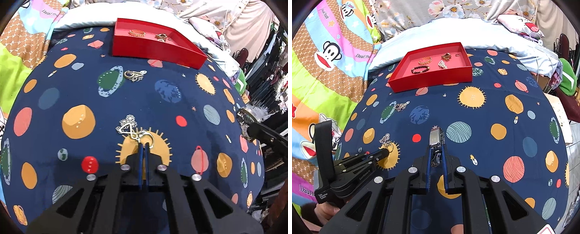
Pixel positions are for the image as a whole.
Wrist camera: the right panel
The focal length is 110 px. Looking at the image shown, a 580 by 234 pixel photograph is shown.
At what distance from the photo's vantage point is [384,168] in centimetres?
20.1

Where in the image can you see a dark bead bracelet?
(419,69)

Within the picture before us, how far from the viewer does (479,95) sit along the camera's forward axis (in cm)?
25.3

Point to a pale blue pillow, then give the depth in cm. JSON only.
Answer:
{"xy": [454, 30], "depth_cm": 58.7}

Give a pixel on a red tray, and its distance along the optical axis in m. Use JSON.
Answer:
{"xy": [432, 79], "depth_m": 0.283}

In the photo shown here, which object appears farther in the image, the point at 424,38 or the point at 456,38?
the point at 424,38

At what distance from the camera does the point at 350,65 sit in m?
0.45

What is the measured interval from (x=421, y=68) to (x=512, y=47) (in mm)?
441

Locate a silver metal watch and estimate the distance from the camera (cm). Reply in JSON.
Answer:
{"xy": [435, 137], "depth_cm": 12.3}

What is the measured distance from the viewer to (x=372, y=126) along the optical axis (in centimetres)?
27.7

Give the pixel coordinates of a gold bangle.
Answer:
(425, 60)

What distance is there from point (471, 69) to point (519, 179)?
265 millimetres

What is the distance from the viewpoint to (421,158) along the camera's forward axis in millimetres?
97

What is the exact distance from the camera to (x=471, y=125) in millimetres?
216

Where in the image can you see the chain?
(385,138)

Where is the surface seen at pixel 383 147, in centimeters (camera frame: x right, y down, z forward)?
(-12.3, 6.0, 23.1)

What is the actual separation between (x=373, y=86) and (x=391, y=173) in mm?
384

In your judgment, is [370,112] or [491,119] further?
[370,112]

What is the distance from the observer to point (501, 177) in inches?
5.77

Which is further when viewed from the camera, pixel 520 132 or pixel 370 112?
pixel 370 112

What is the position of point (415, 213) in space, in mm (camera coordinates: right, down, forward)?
(-36, 160, 142)

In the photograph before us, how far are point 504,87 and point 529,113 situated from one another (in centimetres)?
10.0

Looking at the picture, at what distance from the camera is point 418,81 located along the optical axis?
0.956ft
